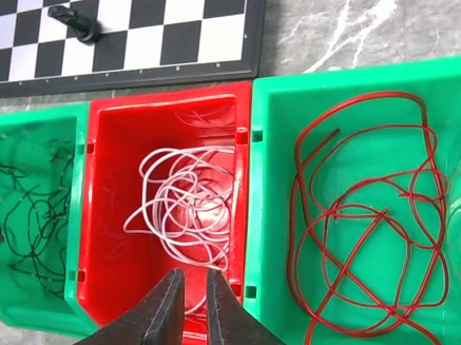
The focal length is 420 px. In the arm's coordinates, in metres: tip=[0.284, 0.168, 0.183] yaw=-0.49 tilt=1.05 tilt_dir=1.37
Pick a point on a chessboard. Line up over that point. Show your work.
Chessboard: at (174, 29)
Where the gripper would land: (296, 276)
Gap right in the picture ~ -0.097 m
Gap up in the picture ~ 0.200 m
Picture right, in the arm's axes = (cos(yaw), sin(yaw)) = (cos(-0.49), sin(-0.49)) = (0.882, -0.471)
Picture up, in the arm's axes = (-sin(yaw), cos(yaw)) = (0.471, 0.882)
Move = gap right * picture right + gap up * picture up = -0.097 * (0.882, -0.471) + 0.200 * (0.471, 0.882) = (0.009, 0.222) m
New position = tip + move = (0.284, 0.168) + (0.009, 0.222) = (0.293, 0.390) m
Distance to move = sqrt(0.009**2 + 0.222**2) = 0.222 m
Lined up before the move (within 0.02 m)? 0.222 >= 0.02, so no
